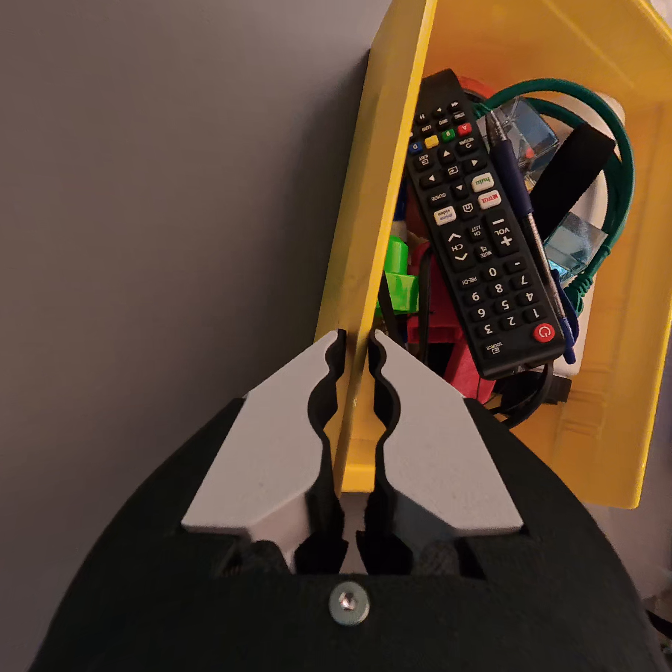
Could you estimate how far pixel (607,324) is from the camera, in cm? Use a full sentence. Pixel (607,324) appears at a camera distance of 23.1 cm.
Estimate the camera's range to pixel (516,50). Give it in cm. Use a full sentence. From the viewpoint of this photo, pixel (516,50) is 21.5 cm away.
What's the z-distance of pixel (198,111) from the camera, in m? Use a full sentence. From the viewpoint of this photo, pixel (198,111) is 0.207 m away.
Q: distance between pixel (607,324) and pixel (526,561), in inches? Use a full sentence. Pixel (607,324) and pixel (526,561) are 9.6 in apart.
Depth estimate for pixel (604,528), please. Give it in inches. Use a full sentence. The estimated depth of pixel (604,528) from the camera is 13.6 in.
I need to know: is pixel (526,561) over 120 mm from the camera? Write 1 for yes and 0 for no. 0
